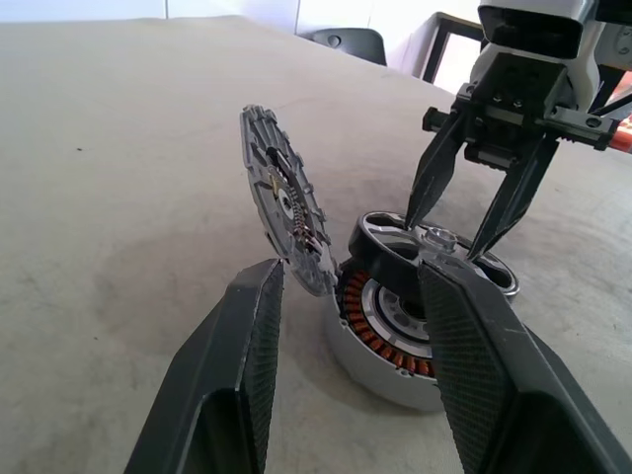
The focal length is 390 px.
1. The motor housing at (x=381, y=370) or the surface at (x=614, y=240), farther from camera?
The surface at (x=614, y=240) is the farther one.
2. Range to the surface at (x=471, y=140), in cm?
22.0 centimeters.
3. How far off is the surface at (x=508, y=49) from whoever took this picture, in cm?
19.5 centimeters or so.
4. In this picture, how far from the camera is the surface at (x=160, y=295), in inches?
About 7.6 inches from the camera.
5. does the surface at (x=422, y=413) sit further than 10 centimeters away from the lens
yes
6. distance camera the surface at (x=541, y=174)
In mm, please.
Approximately 196 millimeters.
